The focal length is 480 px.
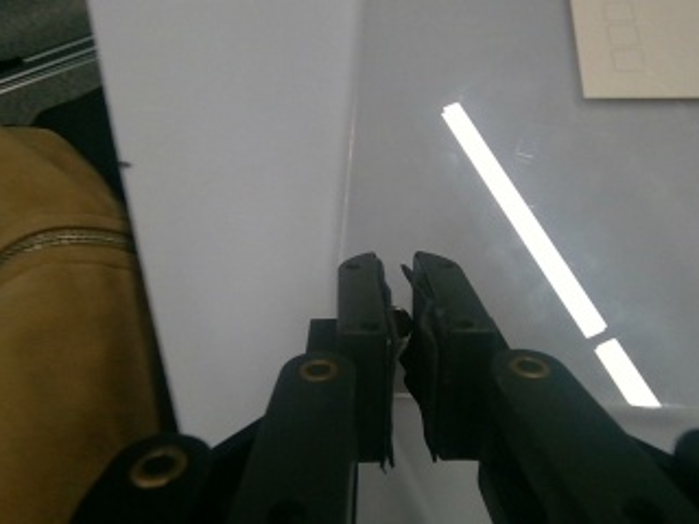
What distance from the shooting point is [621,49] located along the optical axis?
14.6 centimetres

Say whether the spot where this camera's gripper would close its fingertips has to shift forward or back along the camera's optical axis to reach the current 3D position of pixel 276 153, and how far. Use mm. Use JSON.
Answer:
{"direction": "forward", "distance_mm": 31}

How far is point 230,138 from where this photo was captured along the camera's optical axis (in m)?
0.148

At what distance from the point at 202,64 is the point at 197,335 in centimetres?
9.5

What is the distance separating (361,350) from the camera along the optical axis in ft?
0.246

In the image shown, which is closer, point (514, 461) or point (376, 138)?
point (514, 461)

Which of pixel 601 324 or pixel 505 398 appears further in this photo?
pixel 601 324

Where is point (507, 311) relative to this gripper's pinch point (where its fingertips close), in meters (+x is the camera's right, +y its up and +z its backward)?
(0.029, -0.006, -0.005)

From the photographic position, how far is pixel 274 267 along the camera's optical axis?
129mm

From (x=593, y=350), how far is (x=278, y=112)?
0.112 meters

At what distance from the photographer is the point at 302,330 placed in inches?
4.76

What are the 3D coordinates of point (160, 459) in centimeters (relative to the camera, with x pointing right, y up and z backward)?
(-2.3, -2.4, -5.8)

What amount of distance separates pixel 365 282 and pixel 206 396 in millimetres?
55

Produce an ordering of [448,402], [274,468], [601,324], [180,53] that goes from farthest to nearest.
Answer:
[180,53] → [601,324] → [448,402] → [274,468]

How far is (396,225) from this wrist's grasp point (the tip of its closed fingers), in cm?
2.4

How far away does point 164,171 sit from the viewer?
0.145 m

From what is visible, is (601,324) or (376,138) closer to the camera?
(601,324)

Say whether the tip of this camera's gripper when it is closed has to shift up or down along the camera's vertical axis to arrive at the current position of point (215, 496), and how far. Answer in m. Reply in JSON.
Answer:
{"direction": "down", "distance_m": 0.022}

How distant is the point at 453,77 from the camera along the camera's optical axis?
5.85 inches

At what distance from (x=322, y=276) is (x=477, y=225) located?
44 mm

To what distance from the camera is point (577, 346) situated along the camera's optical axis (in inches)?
4.42

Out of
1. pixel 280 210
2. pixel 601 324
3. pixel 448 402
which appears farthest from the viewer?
pixel 280 210

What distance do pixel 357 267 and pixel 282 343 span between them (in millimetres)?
36

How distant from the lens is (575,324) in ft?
0.375

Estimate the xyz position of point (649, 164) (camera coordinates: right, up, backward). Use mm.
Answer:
(83, 27, -129)

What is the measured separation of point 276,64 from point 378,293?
0.106 m

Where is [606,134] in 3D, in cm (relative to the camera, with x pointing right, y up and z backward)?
(7.4, 3.7, -13.4)
